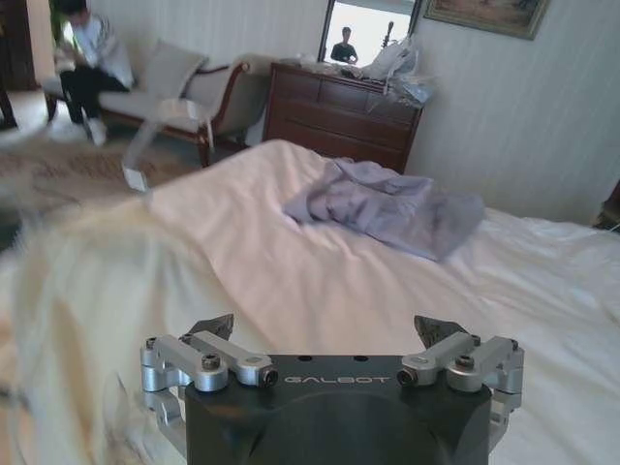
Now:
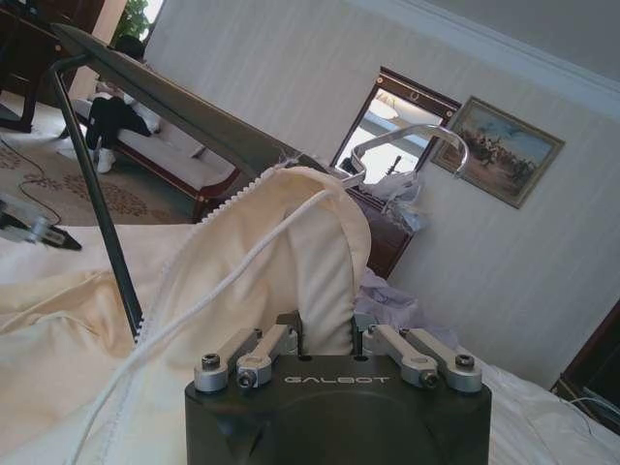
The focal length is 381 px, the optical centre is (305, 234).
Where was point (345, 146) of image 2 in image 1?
[327, 33]
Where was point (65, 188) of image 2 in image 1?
[72, 171]
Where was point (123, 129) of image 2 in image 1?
[101, 93]
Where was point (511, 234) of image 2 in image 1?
[530, 72]
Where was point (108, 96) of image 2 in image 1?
[72, 66]
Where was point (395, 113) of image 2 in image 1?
out of view
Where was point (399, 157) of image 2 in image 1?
[391, 23]
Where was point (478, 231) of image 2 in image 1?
[491, 80]
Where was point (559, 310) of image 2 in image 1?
[595, 137]
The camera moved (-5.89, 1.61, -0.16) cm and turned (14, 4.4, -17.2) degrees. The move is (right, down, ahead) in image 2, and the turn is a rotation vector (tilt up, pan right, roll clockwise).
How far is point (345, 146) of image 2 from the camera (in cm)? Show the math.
Same point in image 1: (327, 33)
Lens distortion: small
With the camera's turn undone = (327, 33) rotated by (-14, -4.4, 17.2) degrees = (337, 149)
Shift in x = 337 - 345 = -8 px, too small to triangulate
Depth by eye: about 332.4 cm
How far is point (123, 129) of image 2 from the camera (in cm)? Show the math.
Same point in image 1: (101, 93)
Lens distortion: small
With the camera's turn undone = (101, 93) rotated by (-14, -4.4, 17.2) degrees = (116, 132)
Shift in x = 116 - 123 = -7 px, too small to triangulate
Depth by eye: about 311.6 cm
